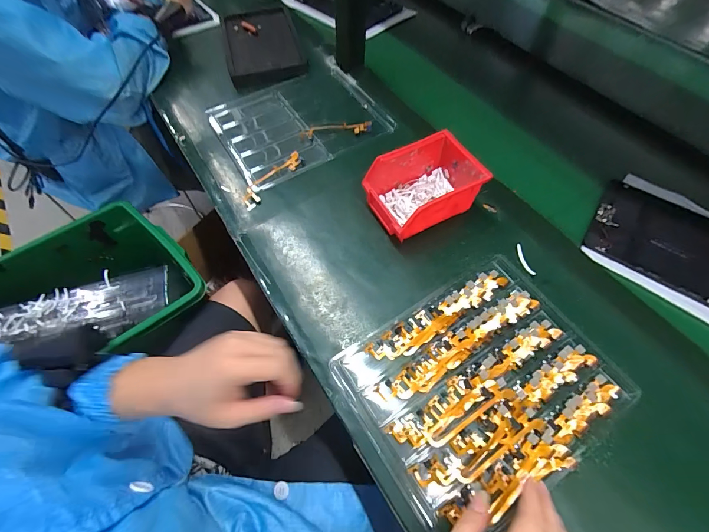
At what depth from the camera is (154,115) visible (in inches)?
26.79

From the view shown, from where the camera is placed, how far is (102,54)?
24.79 inches

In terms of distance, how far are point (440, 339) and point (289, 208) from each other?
28.6cm

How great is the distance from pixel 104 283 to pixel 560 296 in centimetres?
79.8

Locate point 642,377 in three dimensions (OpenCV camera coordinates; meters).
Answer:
(0.336, 0.131, 0.395)

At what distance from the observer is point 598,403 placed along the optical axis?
0.37 metres

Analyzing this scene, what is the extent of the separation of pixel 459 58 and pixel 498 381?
2.875 ft

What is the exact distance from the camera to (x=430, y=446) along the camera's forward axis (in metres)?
0.35

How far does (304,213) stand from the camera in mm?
502

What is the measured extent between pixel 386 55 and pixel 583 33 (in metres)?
0.61

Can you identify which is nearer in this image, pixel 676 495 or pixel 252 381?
pixel 252 381

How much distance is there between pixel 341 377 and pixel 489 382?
0.16 metres

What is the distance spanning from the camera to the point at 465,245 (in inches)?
18.48

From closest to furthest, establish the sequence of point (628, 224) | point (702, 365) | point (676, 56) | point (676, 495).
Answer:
1. point (676, 495)
2. point (702, 365)
3. point (628, 224)
4. point (676, 56)

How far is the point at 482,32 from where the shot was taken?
822 millimetres

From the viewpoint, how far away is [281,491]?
0.44 metres

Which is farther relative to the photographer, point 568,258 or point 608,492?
point 568,258

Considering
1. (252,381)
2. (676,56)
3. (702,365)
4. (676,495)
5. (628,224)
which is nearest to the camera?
(252,381)

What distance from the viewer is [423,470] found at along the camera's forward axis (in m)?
0.34

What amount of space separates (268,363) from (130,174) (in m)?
0.91

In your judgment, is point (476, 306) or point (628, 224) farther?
point (628, 224)

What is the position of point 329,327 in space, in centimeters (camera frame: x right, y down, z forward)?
(-3.1, 7.6, 41.7)

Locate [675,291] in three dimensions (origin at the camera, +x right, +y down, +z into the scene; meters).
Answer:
(0.423, 0.033, 0.445)
